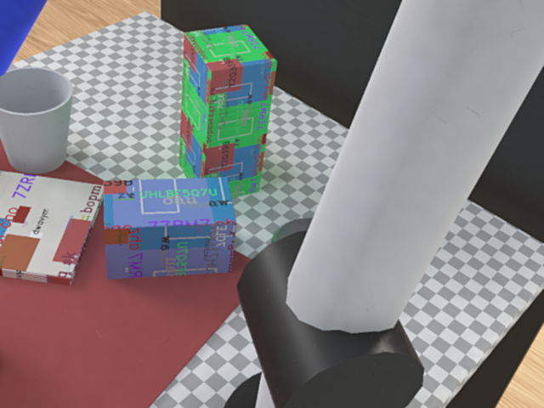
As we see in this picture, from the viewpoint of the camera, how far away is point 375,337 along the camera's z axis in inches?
18.33

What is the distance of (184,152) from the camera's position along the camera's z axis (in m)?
0.860

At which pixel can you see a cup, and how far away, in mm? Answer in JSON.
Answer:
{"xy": [38, 131], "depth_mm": 798}

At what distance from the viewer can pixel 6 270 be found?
2.388 ft

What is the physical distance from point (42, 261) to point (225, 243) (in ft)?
0.594

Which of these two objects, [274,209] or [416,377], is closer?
[416,377]

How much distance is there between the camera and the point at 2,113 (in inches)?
30.66

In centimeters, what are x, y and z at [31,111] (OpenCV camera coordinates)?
(-27.8, -10.7, 86.7)

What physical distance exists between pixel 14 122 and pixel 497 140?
0.556 meters

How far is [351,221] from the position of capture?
0.423 meters

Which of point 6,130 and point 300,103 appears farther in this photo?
point 300,103

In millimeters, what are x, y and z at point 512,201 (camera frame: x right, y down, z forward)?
(293, -3, 916)

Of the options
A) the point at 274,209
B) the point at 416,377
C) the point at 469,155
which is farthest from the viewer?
the point at 274,209

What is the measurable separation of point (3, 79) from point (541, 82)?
0.589 metres

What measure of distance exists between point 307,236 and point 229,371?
0.849 feet

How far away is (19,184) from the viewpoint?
0.817 metres

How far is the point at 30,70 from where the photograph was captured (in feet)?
2.754

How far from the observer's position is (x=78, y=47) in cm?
105.4
